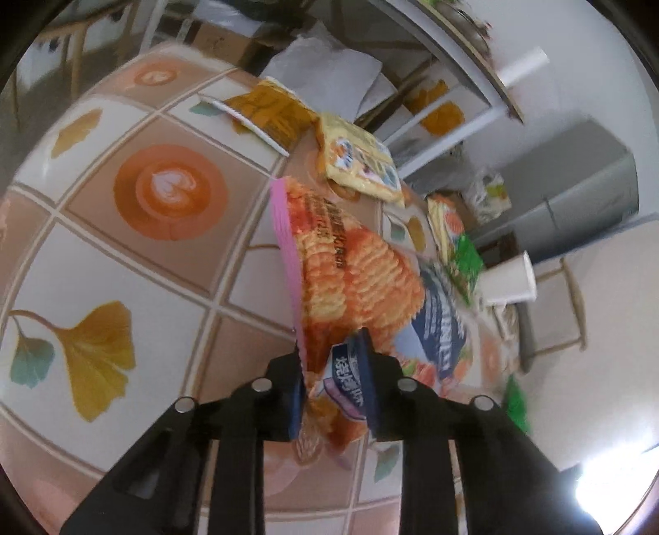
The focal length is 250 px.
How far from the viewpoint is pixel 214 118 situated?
0.141 meters

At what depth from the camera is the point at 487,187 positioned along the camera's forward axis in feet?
4.818

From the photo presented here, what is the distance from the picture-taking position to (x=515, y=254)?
3.525 feet

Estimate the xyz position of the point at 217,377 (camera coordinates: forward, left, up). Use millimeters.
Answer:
(95, 48, -43)

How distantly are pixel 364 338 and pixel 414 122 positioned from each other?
119.3 centimetres

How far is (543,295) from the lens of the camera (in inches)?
46.84

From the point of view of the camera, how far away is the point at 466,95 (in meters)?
1.175

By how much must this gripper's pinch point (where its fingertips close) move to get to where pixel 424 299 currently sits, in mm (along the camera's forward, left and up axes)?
(12, -56, 21)

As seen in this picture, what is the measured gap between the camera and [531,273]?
11.80 inches

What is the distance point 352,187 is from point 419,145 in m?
1.241

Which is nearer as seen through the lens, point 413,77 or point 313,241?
point 313,241

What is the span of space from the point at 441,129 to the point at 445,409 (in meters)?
1.559

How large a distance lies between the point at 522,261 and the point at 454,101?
160.2cm

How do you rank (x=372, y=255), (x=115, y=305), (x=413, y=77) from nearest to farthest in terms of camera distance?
(x=115, y=305) → (x=372, y=255) → (x=413, y=77)

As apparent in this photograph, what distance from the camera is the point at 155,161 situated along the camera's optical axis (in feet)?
0.348

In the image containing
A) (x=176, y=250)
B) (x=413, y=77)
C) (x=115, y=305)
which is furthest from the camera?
(x=413, y=77)

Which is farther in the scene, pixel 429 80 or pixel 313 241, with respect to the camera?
pixel 429 80

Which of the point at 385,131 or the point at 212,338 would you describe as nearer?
the point at 212,338

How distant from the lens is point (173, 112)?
0.121 m

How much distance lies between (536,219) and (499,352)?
4.829 feet

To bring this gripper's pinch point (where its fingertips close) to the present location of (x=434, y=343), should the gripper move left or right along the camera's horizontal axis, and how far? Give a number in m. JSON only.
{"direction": "right", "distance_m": 0.066}

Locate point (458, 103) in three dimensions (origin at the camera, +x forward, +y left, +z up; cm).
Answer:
(124.8, -86.2, 116.6)

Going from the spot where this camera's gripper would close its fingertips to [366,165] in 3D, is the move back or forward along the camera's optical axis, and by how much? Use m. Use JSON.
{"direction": "forward", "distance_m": 0.069}

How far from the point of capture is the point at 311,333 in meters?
0.102

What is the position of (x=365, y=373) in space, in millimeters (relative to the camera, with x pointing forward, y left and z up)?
(86, -13, -35)

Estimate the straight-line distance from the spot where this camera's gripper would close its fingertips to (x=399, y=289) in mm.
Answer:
47

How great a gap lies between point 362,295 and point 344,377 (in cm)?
3.9
